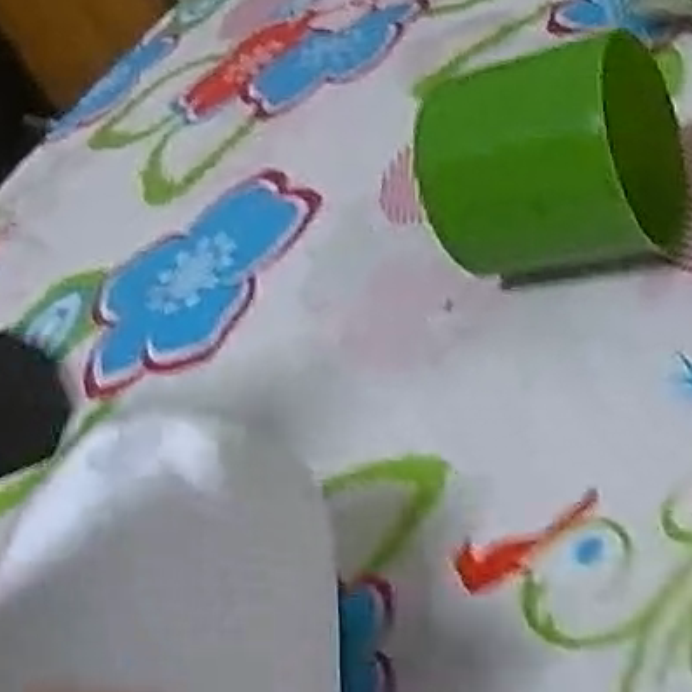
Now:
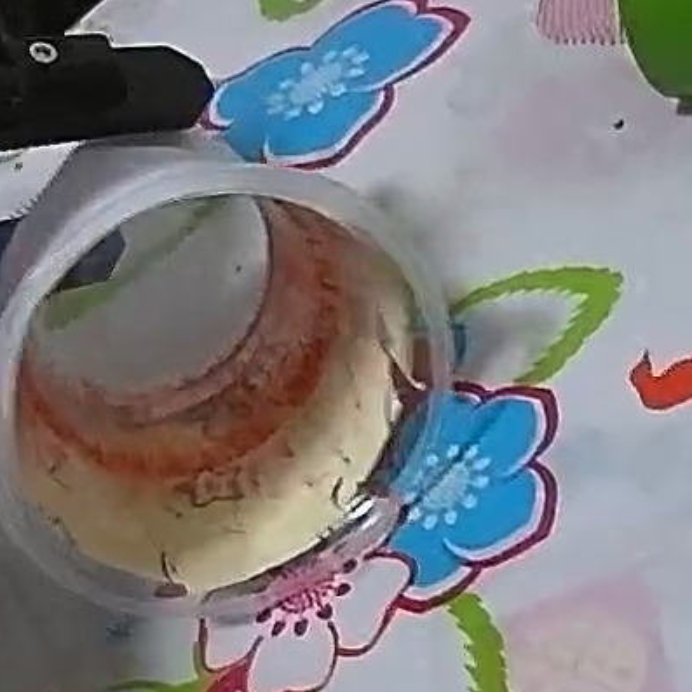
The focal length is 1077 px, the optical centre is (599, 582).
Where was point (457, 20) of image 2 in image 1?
[312, 201]
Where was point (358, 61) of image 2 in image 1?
[227, 250]
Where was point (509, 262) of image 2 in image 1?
[353, 456]
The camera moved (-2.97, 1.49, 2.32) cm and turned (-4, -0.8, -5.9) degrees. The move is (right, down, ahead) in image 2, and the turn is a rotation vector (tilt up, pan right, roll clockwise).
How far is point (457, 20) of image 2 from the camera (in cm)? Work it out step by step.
Same point in image 1: (312, 201)
Lens distortion: too large to triangulate
Estimated depth ≈ 27.6 cm
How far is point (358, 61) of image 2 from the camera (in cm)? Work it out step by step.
Same point in image 1: (227, 250)
Lens distortion: too large to triangulate
Estimated depth ≈ 28.1 cm
